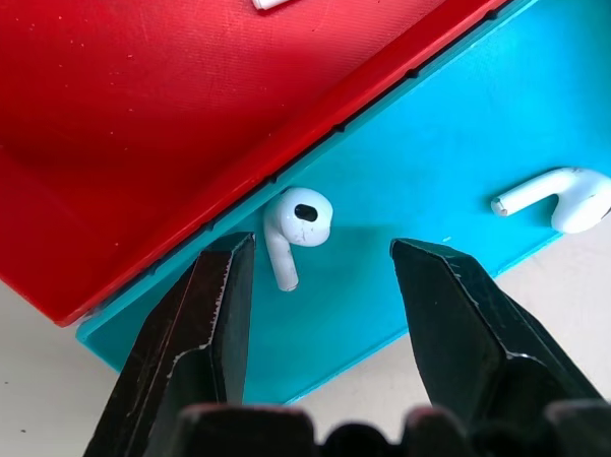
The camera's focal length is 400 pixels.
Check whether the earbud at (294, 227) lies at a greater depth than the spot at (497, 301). Yes.
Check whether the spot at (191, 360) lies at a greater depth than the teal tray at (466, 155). No.
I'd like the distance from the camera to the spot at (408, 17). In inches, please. 3.8 inches.
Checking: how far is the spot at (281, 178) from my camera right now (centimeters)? 8.6 centimeters.
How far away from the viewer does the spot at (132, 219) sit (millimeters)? 107 millimeters.
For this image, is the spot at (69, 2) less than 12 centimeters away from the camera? Yes.
